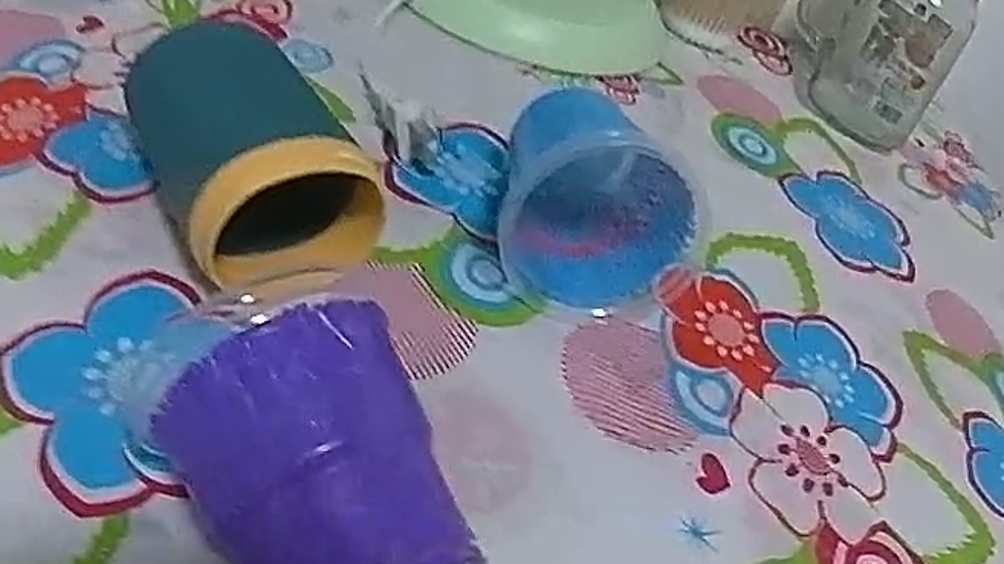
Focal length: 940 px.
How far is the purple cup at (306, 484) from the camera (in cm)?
22.7
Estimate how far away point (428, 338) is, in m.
0.325
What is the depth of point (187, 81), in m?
0.310
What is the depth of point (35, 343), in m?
0.284
